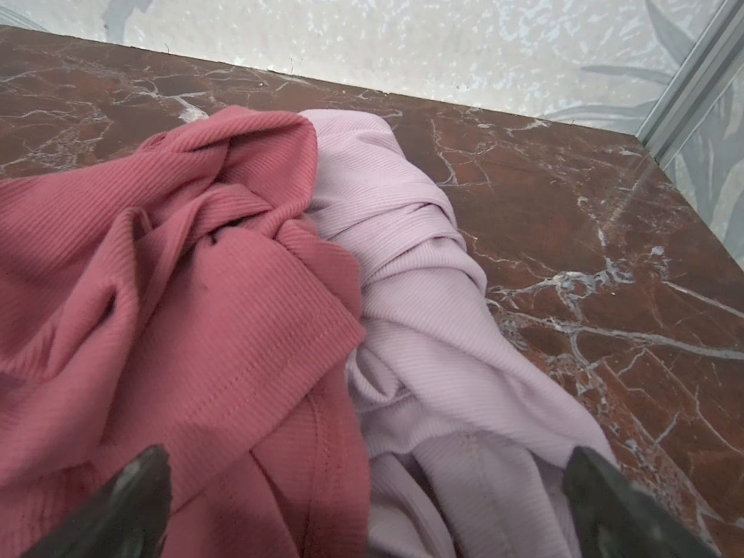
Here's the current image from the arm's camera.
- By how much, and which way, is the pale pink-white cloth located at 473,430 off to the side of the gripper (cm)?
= 4.2 to the right
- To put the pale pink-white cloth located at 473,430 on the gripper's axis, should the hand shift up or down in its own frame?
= down
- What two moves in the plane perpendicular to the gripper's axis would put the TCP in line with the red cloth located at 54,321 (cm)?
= 8.1 to the left, 2.1 up
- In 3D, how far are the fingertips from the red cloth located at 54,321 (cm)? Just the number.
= 8.7
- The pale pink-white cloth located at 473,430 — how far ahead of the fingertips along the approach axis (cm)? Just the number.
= 3.8
